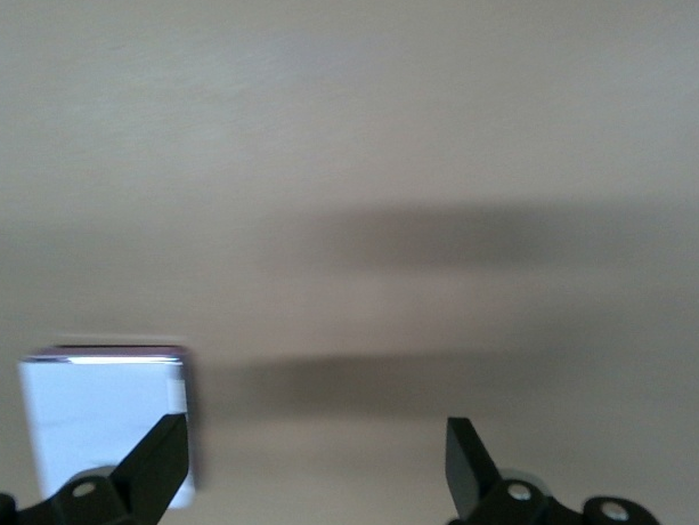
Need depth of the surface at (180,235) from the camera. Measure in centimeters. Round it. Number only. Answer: 21
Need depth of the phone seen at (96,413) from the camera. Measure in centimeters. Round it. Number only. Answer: 22
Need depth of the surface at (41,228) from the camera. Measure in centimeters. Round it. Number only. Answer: 22
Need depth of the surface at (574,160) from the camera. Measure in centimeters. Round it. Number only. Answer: 20
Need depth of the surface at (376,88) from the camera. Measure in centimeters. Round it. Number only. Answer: 20
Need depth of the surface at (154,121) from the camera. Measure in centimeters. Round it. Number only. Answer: 20
